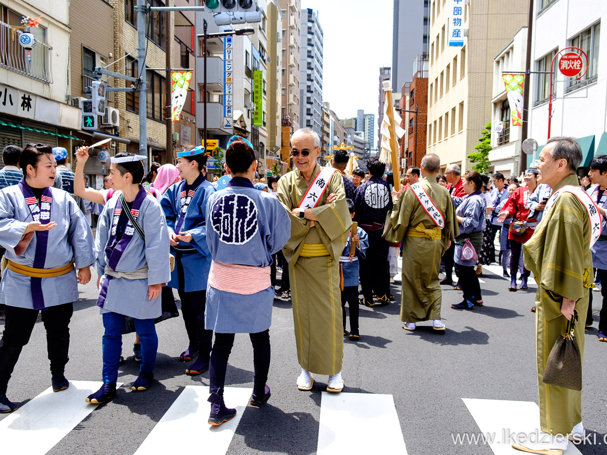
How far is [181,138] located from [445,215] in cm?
2211

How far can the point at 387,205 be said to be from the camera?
6841mm

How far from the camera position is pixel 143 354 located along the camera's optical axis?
395 centimetres

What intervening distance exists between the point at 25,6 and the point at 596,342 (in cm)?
1490

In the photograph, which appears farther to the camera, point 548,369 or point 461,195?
point 461,195

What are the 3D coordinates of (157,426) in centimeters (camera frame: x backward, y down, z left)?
(-334, 135, 99)

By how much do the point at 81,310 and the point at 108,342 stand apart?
3124 mm

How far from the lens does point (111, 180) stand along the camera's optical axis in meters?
3.70

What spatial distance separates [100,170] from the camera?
17.4 m

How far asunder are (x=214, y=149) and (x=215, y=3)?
14.6 metres

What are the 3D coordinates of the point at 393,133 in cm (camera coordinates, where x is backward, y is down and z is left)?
(-579, -111, -107)

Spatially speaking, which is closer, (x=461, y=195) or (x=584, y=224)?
(x=584, y=224)

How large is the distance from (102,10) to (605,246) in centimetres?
1747

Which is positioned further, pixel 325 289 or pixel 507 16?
pixel 507 16

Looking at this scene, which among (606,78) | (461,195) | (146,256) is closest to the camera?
(146,256)

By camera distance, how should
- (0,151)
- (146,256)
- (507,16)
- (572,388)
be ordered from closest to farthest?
(572,388) → (146,256) → (0,151) → (507,16)

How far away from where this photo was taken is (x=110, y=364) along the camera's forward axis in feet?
12.3

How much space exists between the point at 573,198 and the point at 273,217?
1897 mm

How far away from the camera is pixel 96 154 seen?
17.2m

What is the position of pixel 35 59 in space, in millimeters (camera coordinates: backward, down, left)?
(-13656, -4647, 7417)

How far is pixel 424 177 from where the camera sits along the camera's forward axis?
5863 mm

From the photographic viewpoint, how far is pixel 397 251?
812cm

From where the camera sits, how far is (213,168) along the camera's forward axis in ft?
83.1
